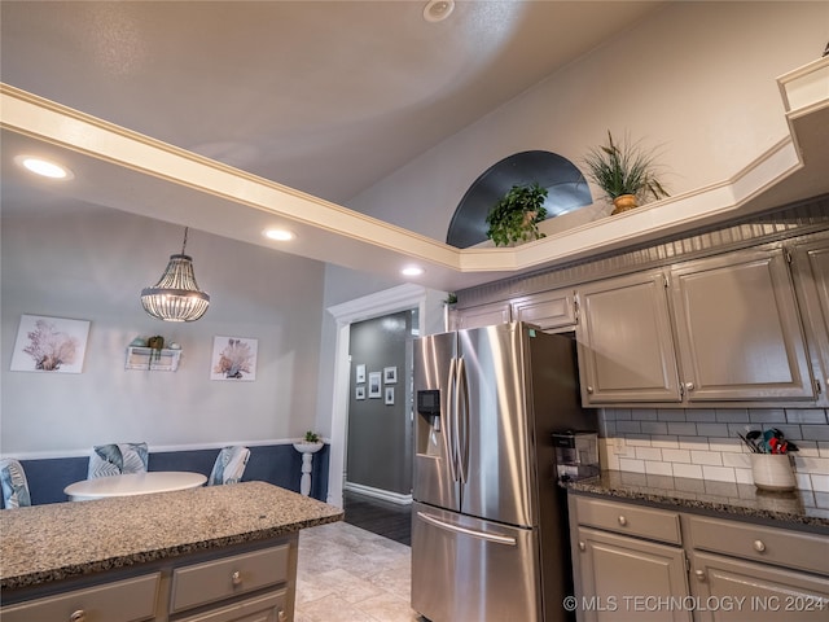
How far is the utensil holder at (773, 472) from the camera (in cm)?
185.0
